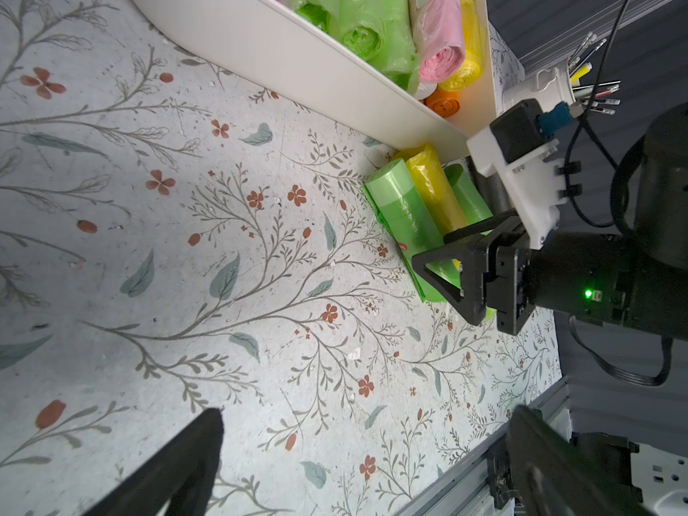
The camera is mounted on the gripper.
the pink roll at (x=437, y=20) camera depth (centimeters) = 26.8
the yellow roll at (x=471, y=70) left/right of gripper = right
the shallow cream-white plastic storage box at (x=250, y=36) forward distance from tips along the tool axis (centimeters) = 14.8
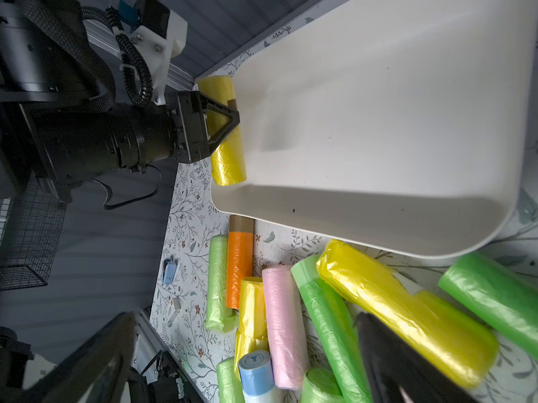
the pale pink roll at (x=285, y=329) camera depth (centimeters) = 28.8
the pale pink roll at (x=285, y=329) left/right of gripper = right
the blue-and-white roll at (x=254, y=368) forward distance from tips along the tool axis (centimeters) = 10.2
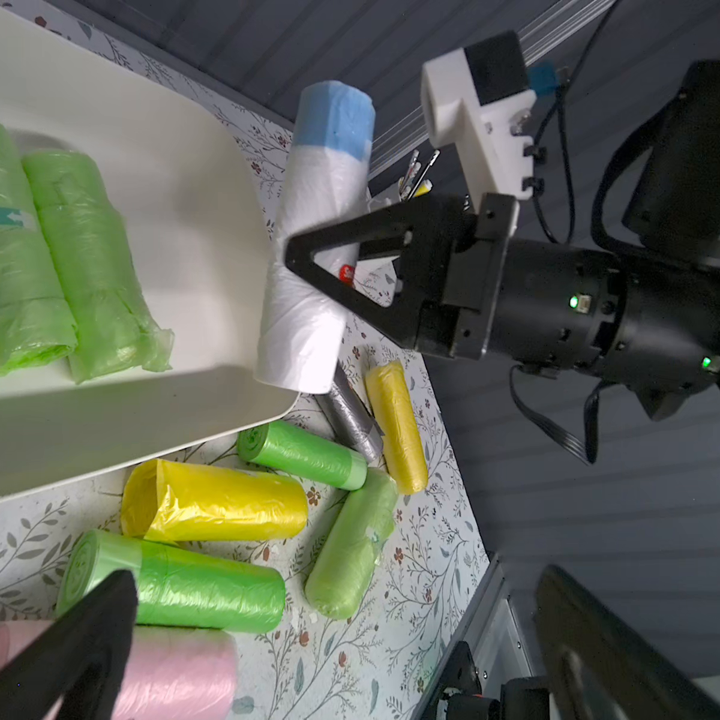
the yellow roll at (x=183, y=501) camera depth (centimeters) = 25.7
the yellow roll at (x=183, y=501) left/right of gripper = left
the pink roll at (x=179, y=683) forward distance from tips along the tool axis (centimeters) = 6.3
